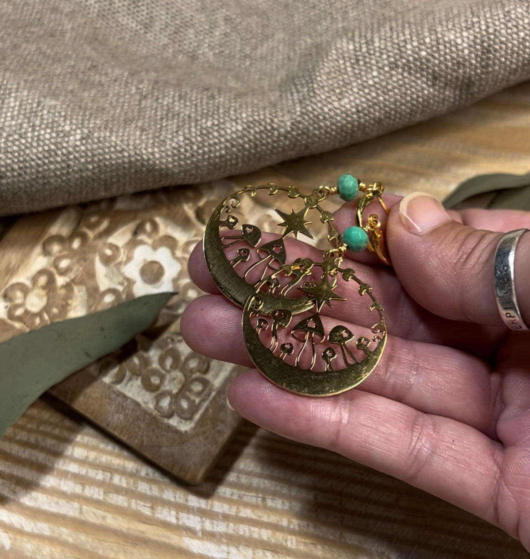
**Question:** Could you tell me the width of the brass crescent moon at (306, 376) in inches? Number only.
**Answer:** 1.3

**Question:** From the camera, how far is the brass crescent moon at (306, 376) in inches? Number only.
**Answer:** 9.0

